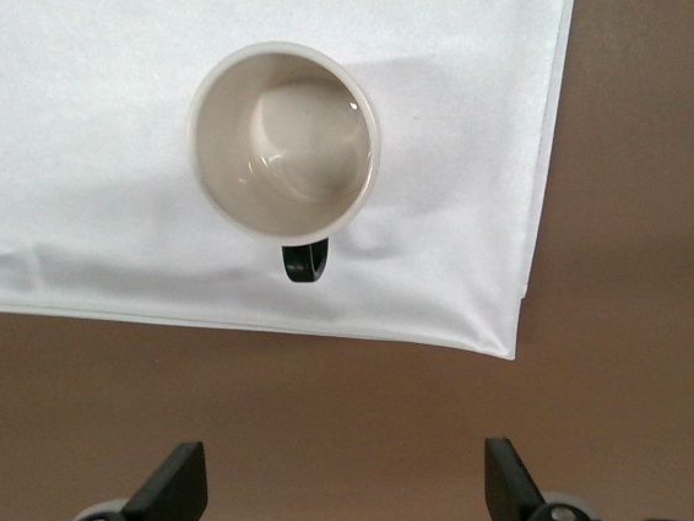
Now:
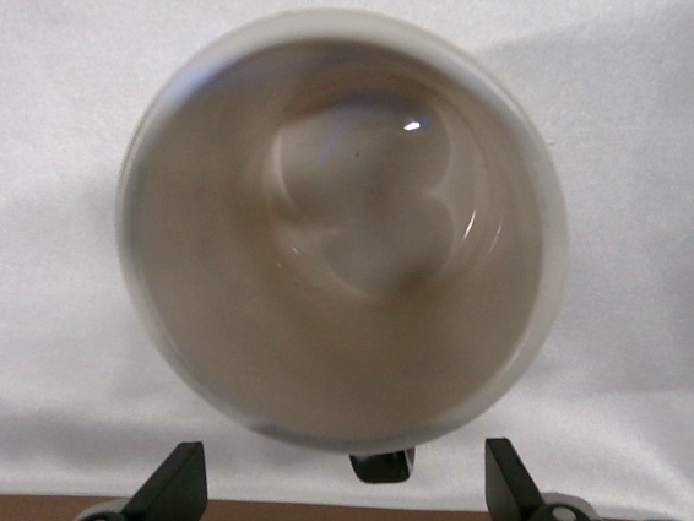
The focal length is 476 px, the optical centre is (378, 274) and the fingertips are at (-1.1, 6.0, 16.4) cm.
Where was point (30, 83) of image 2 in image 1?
[114, 47]
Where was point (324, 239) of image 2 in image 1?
[283, 160]
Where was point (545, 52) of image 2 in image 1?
[414, 67]
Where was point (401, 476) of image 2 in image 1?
[311, 276]
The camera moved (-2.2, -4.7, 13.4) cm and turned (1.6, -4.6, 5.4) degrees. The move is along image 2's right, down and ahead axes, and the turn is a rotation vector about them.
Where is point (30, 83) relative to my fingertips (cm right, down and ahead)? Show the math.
Same point in image 1: (114, 47)
Lens distortion: small
With the camera's turn undone = (114, 47) rotated by (-1.6, 4.6, -5.4) degrees = (146, 95)
Disparity in x = 146 - 30 = 116 px
Pixels from centre = 146 - 378 = -232 px
Depth = (focal length × move right - pixels from centre × move ahead) / disparity = (476 × (-2.2) - (-232) × 13.4) / 116 = (-1047.2 - (-3108.8)) / 116 = 2061.6 / 116 = 17.8 cm
Right of the camera ≈ -13.2 cm
Down from the camera ≈ -7.2 cm
Offset = (right, down, depth) - fingertips = (-13.2, -7.2, 17.8) - (-1.1, 6.0, 16.4) = (-12.1, -13.2, 1.4) cm
Between the fingers? no
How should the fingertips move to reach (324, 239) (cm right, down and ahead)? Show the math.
Same point in image 1: (283, 160)
Lens distortion: small
With the camera's turn undone = (283, 160) rotated by (-1.6, 4.6, -5.4) degrees = (313, 183)
Disparity in y = 183 - 239 = -56 px
Pixels from centre = 183 - 274 = -91 px
Depth = (focal length × move down - pixels from centre × move ahead) / disparity = (476 × (-4.7) - (-91) × 13.4) / (-56) = (-2237.2 - (-1219.4)) / (-56) = -1017.8 / (-56) = 18.2 cm
Right of the camera = (x - centre x) × depth / focal length = (324 - 378) × 18.2 / 476 = -2.1 cm
Down from the camera = (y - centre y) × depth / focal length = (239 - 274) × 18.2 / 476 = -1.3 cm
Offset = (right, down, depth) - fingertips = (-2.1, -1.3, 18.2) - (-1.1, 6.0, 16.4) = (-1.0, -7.3, 1.8) cm
Between the fingers? no
